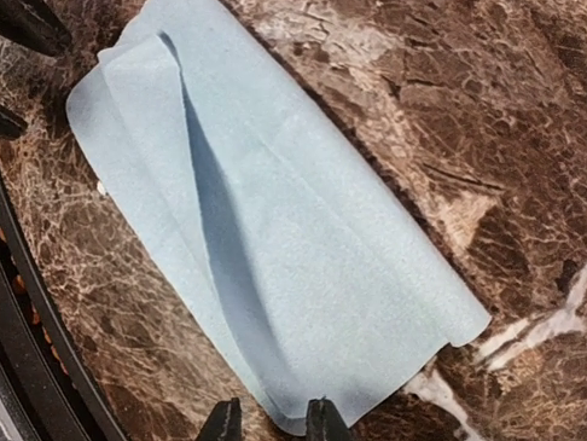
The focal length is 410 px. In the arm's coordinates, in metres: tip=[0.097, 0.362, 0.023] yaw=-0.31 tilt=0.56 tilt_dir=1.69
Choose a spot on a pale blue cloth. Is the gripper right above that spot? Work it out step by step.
Pale blue cloth: pixel (306, 273)
Where the gripper would land: (285, 399)
Offset right in the picture ≈ 0.005 m
Offset up in the picture ≈ 0.035 m
Picture right, in the arm's axes = (cos(yaw), sin(yaw)) = (cos(-0.31), sin(-0.31)) = (0.952, -0.305)
Picture up, in the arm's axes = (-sin(yaw), cos(yaw)) = (0.305, 0.952)
Move = offset right × picture right + offset up × picture up = 0.005 × (0.952, -0.305) + 0.035 × (0.305, 0.952) = (0.015, 0.032) m
Target = tip + move = (0.097, 0.362) + (0.015, 0.032) = (0.112, 0.394) m
Length of the move = √(0.015² + 0.032²) = 0.035 m
Lined up (within 0.02 m)? 0.035 ≥ 0.02, so no
